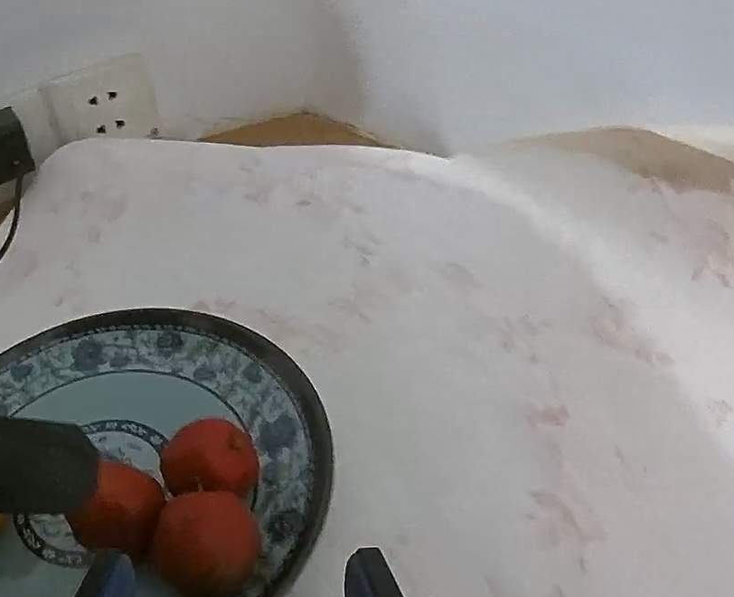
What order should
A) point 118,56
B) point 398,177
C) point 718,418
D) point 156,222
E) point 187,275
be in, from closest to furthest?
point 718,418
point 187,275
point 156,222
point 398,177
point 118,56

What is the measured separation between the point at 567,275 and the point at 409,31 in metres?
0.214

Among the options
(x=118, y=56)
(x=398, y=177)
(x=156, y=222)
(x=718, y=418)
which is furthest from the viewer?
(x=118, y=56)

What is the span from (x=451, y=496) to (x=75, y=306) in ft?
0.723

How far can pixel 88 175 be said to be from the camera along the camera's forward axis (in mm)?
349

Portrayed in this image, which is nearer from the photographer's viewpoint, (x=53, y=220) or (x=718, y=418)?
(x=718, y=418)

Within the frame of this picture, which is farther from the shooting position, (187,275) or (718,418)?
(187,275)

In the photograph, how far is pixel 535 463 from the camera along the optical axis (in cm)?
20.1

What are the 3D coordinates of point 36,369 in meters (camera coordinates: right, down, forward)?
(-0.149, 0.028, 0.219)

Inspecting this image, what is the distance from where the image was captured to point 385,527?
0.176 m

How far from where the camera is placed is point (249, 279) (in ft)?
0.960

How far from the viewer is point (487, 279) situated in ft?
0.984

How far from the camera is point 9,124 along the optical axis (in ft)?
1.027

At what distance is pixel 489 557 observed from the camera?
16.8cm

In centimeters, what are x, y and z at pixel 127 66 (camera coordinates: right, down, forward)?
(-18.5, -20.5, 40.9)

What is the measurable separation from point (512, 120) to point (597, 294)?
0.420ft

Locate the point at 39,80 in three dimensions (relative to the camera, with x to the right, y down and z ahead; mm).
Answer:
(-244, -190, 367)

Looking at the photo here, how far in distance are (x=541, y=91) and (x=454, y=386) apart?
20.3cm

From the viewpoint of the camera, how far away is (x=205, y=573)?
5.21 inches

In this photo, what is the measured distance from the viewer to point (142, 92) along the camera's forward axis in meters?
0.427

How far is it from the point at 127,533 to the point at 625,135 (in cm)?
28.9

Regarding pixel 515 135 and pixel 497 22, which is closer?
pixel 497 22

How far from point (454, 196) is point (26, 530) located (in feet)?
1.007
